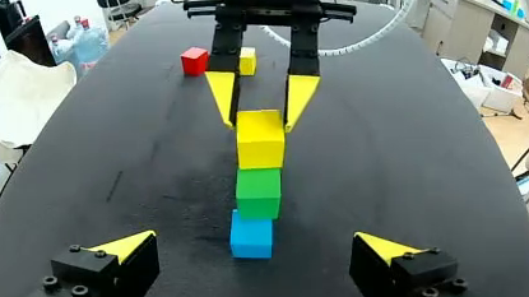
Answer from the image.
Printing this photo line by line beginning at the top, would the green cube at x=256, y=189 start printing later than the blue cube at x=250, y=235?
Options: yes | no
no
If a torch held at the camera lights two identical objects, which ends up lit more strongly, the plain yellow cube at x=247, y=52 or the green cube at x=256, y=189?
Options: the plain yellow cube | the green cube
the green cube
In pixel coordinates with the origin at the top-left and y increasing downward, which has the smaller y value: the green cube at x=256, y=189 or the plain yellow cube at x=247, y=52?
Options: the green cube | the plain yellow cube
the plain yellow cube
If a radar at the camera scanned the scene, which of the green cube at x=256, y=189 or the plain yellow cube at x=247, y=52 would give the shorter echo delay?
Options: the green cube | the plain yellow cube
the green cube
